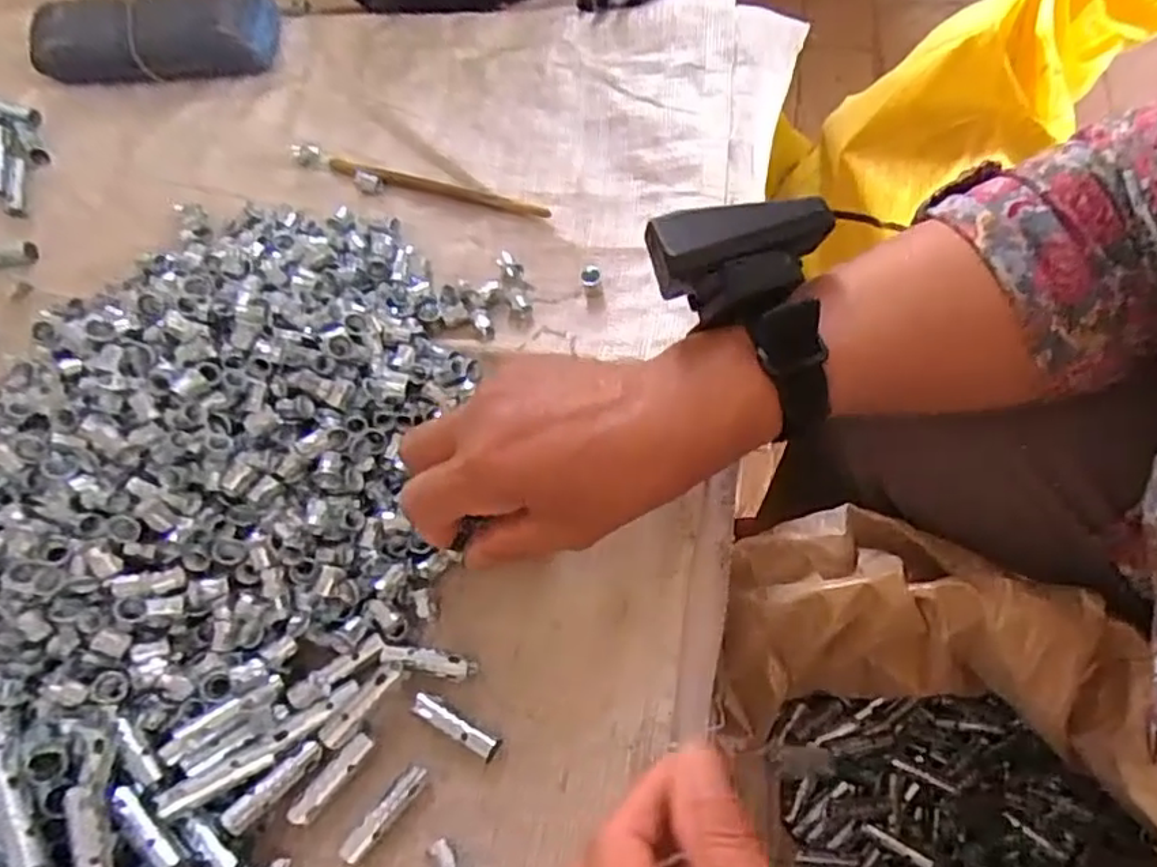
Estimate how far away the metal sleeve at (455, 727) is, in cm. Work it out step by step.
Endpoints: (413, 699), (497, 754)
True span ≈ 4.0 cm
Span in the image = √((497 - 413)² + (754 - 699)²) = 100 px
Focal length ≈ 760 px
Depth = focal length · true span / span in the image = 760 · 4.0 / 100 = 30.4 cm
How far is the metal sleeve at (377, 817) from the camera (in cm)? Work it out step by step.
Endpoints: (423, 768), (344, 863)
True span ≈ 4.7 cm
Span in the image = √((423 - 344)² + (863 - 768)²) = 124 px
Depth = focal length · true span / span in the image = 760 · 4.7 / 124 = 28.8 cm
